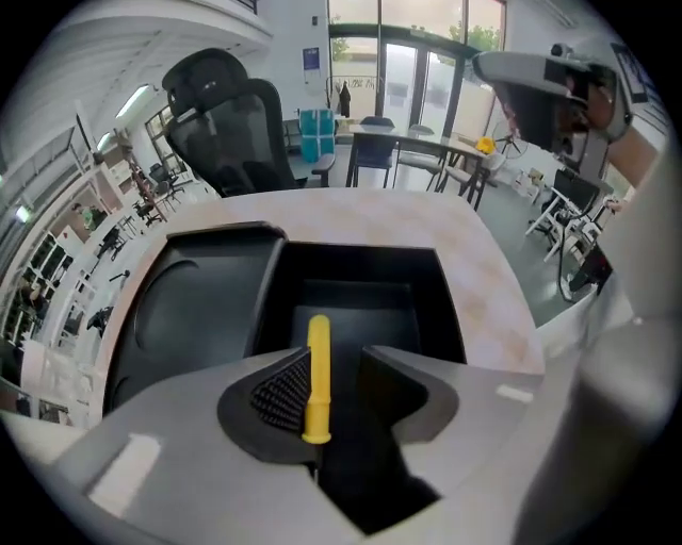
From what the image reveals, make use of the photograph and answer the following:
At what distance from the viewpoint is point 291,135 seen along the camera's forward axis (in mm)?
2748

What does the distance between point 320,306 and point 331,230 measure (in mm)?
116

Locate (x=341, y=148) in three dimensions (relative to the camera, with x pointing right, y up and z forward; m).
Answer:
(0.097, 2.719, 3.086)

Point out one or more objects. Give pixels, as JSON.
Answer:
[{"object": "screwdriver", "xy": [318, 378]}]

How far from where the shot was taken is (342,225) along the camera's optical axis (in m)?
0.243

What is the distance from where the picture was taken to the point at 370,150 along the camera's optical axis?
4.618ft

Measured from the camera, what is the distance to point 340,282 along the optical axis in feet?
0.641

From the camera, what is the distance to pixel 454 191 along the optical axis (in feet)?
6.604

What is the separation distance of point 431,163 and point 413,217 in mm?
1735

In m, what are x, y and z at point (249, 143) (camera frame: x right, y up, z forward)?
(-0.276, 0.401, 0.391)

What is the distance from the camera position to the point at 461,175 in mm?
1173

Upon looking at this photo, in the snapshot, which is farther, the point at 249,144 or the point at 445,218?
the point at 249,144

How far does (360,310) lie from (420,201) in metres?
0.248

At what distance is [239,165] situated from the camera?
0.470m

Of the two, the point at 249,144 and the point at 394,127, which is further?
the point at 394,127

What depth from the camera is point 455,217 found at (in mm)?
252

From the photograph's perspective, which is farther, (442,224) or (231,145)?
(231,145)

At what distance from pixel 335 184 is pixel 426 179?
164.1cm
